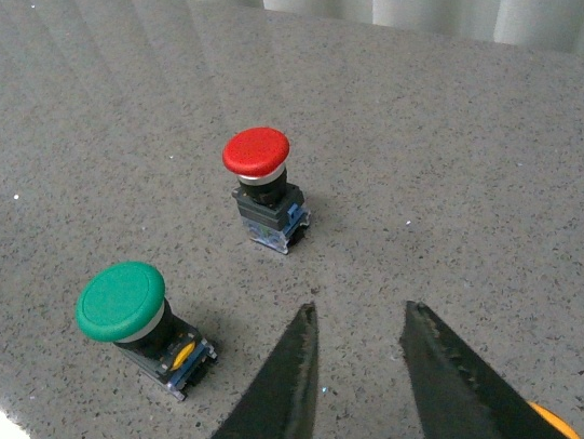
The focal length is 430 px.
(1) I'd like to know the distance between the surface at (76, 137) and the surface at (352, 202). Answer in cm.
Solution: They're about 28.1 cm apart.
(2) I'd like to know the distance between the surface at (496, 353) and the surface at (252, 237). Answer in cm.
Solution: They're about 16.2 cm apart.
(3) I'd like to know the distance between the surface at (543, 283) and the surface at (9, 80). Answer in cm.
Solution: They're about 60.0 cm apart.
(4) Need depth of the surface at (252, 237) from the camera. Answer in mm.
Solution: Roughly 292 mm.
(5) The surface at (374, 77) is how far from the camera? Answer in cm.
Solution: I'd estimate 40.7 cm.
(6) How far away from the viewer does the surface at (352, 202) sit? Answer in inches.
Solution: Close to 12.0 in.
